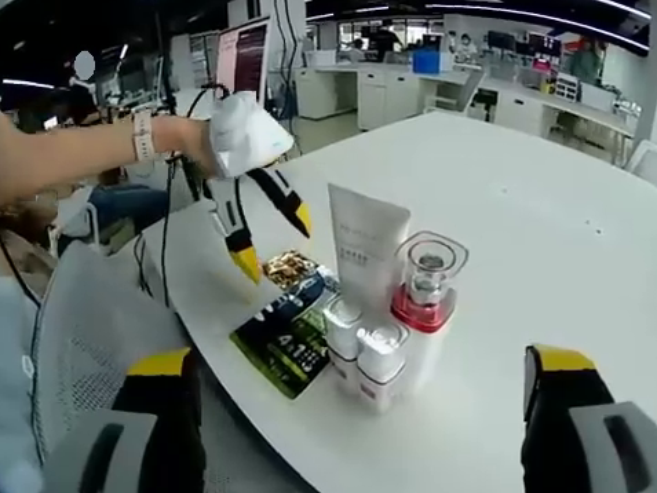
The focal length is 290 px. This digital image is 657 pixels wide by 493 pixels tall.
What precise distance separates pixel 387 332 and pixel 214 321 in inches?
9.66

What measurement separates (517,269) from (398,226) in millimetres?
293

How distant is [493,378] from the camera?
237 mm

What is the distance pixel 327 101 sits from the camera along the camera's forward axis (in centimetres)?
344.5

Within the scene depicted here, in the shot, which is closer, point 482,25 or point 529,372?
point 529,372

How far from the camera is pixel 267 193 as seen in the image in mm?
341

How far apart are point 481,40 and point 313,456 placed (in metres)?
6.229

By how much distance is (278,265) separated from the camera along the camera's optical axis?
1.336ft

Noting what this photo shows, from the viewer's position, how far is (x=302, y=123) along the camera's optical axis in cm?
352.1

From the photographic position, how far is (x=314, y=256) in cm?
41.6

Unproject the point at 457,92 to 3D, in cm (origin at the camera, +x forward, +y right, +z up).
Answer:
(223.9, 118.2, 142.9)

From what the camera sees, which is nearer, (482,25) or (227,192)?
(227,192)

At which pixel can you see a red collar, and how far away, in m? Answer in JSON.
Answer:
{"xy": [422, 314], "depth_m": 0.169}

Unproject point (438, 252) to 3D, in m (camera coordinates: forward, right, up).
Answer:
(0.160, 0.063, -0.004)

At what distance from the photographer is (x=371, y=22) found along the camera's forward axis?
4371mm

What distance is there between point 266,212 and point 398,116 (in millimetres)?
2519

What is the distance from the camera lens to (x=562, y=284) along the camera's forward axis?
1.009ft

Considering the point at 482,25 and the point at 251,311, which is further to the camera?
the point at 482,25

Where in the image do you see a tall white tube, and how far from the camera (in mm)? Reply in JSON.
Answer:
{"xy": [367, 255], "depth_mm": 187}
